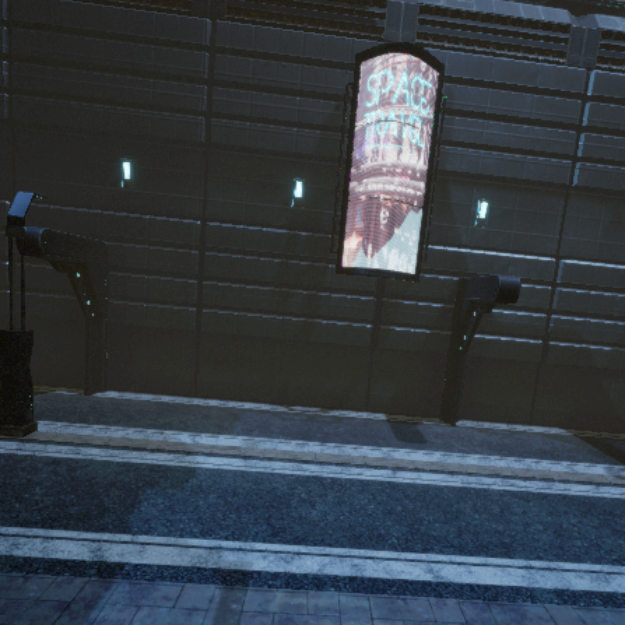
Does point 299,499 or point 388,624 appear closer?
point 388,624

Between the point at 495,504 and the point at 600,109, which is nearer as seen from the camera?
the point at 495,504

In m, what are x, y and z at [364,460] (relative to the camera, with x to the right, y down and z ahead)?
(1.30, 3.72, 10.73)

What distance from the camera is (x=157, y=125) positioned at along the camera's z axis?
15092 mm

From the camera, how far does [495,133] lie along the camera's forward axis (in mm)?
14836

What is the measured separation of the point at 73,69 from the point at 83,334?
8.21 metres

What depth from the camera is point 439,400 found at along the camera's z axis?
50.7 feet

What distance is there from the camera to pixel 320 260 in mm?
15356

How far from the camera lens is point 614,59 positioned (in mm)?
15060

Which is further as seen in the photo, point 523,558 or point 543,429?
point 543,429

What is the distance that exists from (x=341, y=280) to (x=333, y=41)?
24.0 ft

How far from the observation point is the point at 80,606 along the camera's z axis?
5322 millimetres

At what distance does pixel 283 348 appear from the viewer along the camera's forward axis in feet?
50.9

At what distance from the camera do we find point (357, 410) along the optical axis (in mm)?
15616

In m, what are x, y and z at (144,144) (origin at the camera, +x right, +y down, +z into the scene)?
(-5.28, -5.23, 15.34)

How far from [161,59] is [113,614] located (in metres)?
15.1

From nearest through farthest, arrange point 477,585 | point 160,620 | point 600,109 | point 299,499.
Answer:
point 160,620
point 477,585
point 299,499
point 600,109

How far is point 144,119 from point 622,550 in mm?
16746

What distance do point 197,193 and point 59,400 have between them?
25.6ft

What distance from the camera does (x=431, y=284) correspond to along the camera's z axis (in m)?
15.1

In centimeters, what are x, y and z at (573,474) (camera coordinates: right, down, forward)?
(678, 421, 1076)

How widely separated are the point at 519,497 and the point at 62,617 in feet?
28.2

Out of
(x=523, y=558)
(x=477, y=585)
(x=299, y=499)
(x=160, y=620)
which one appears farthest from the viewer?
(x=299, y=499)
